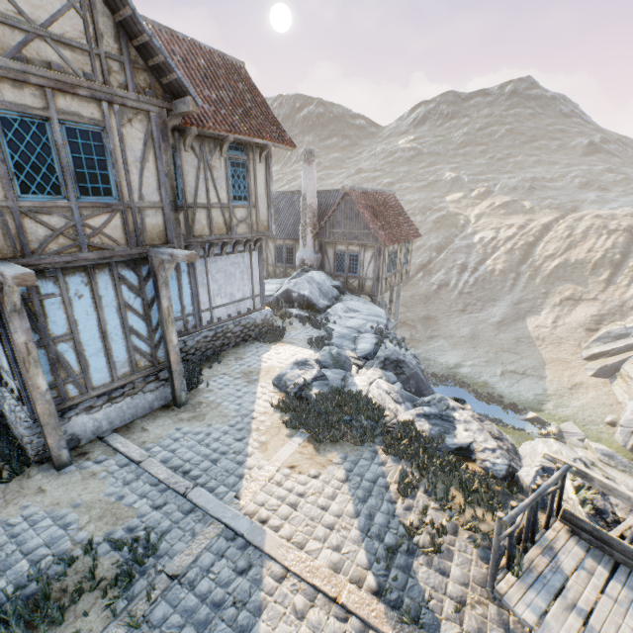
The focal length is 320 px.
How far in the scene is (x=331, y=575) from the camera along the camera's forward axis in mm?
4496

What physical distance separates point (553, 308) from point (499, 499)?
36603 millimetres

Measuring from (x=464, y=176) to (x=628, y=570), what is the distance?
79354mm

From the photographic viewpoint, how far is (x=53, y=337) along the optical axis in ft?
20.5

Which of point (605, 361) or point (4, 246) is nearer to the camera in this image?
point (4, 246)

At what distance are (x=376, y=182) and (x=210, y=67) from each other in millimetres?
71115

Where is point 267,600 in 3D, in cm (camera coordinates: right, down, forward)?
(-66, 382, 425)

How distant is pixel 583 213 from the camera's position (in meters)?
45.3

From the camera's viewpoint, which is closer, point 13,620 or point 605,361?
point 13,620

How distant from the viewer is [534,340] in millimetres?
31438

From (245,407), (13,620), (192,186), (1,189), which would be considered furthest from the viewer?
(192,186)

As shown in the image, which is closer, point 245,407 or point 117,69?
point 117,69

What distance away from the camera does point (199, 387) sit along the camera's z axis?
9273mm

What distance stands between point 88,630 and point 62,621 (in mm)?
357

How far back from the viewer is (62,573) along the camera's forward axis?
14.6 feet

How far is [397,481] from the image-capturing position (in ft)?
20.1

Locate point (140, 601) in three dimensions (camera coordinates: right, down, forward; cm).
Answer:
(-234, 381, 422)

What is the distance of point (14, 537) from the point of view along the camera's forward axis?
16.6ft

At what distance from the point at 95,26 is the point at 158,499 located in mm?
8582

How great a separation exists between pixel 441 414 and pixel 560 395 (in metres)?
23.9

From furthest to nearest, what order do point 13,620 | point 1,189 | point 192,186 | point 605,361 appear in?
point 605,361 > point 192,186 > point 1,189 > point 13,620

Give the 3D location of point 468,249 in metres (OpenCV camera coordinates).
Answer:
(21.98, -9.66, 45.81)

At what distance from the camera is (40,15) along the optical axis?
201 inches
